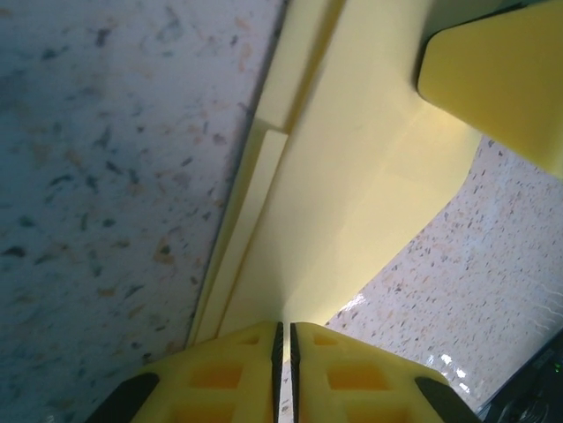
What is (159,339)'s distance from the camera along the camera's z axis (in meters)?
0.073

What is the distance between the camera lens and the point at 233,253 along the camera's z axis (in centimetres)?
7.5

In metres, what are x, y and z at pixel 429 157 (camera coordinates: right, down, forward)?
(0.046, -0.017, 0.107)

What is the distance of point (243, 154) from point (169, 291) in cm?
3.2

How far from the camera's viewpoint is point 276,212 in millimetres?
78

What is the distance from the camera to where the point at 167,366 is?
66 millimetres

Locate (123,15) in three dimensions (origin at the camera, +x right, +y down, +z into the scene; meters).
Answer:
(-0.023, -0.028, 0.049)

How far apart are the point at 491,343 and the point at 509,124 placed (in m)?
0.222

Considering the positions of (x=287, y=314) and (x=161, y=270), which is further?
(x=287, y=314)

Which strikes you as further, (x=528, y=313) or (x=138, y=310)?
(x=528, y=313)

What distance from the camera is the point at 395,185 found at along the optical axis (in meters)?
0.102

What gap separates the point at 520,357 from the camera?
315 millimetres

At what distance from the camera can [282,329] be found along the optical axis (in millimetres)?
87

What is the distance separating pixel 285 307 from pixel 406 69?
0.226ft

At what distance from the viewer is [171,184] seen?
0.204 ft

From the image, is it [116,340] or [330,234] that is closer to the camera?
[116,340]

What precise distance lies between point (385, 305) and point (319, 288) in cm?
4.2

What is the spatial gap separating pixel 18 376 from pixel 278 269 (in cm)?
5.4

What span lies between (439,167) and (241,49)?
0.263ft

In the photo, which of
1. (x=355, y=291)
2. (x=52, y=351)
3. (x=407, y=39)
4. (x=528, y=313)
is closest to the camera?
(x=52, y=351)

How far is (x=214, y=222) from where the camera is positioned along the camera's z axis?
0.071 metres

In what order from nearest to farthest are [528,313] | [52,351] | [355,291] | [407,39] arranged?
[52,351] < [407,39] < [355,291] < [528,313]

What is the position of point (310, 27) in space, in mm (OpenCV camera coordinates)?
(6, -36, 67)
